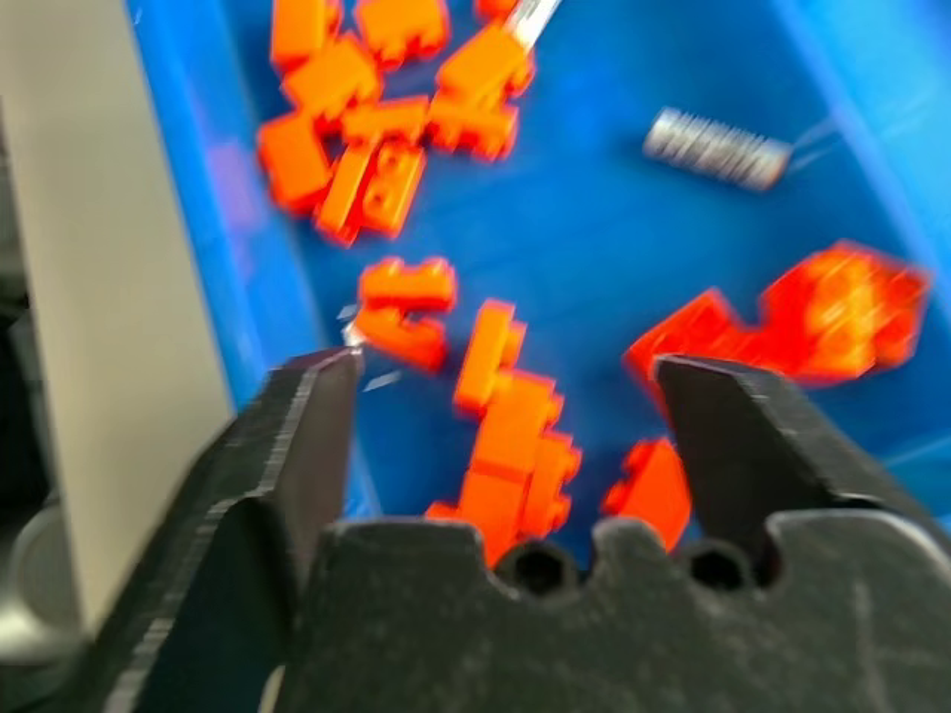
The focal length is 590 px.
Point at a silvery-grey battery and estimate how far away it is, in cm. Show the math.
Pixel: (699, 144)
Endpoints: (651, 130), (783, 170)
Apparent size = sqrt((783 - 651)^2 + (170 - 130)^2) = 138 px
Physical size ≈ 4.6 cm
Depth = focal length * physical size / apparent size = 590 * 4.6 / 138 = 19.7 cm
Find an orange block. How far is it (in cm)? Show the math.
Pixel: (291, 155)
Endpoints: (277, 118), (311, 208)
Apparent size = sqrt((311 - 277)^2 + (208 - 118)^2) = 96 px
Physical size ≈ 3.4 cm
Depth = focal length * physical size / apparent size = 590 * 3.4 / 96 = 20.9 cm
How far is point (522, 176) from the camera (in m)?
0.21
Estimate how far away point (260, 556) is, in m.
0.06
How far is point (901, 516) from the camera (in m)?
0.06
